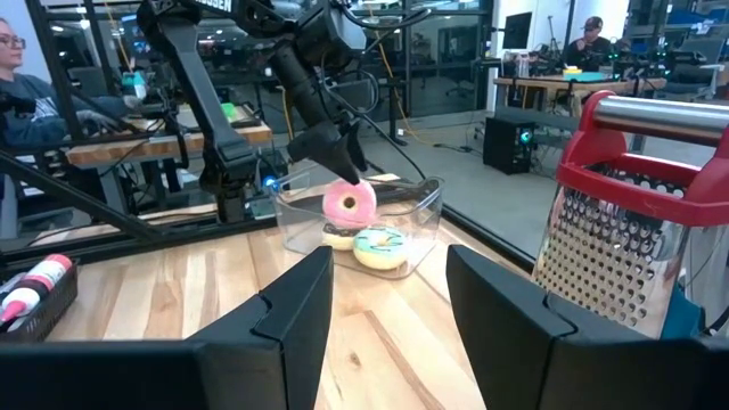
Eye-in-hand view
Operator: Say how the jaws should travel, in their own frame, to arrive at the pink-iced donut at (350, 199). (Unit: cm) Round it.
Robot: left by 3 centimeters, down by 13 centimeters, forward by 42 centimeters
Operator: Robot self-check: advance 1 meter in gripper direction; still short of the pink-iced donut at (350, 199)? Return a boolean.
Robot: false
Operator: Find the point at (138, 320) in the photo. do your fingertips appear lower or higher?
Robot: higher
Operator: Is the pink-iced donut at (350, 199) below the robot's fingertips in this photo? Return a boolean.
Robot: false
